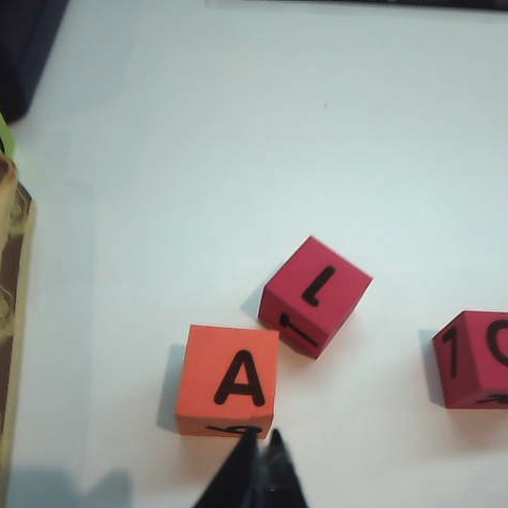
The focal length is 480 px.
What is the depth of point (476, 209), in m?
0.427
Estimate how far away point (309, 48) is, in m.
0.512
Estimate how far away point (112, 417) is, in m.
0.293
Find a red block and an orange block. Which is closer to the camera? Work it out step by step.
Red block: pixel (491, 354), depth ≈ 29.5 cm
Orange block: pixel (228, 385), depth ≈ 26.0 cm
Comparison: 26.0 < 29.5
Answer: orange block
